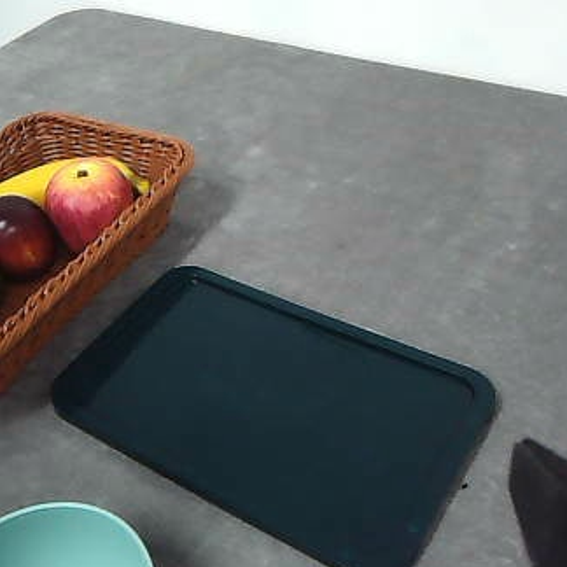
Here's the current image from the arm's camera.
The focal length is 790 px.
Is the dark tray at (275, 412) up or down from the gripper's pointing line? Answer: down
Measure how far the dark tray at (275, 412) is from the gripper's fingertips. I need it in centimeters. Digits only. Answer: 39.1
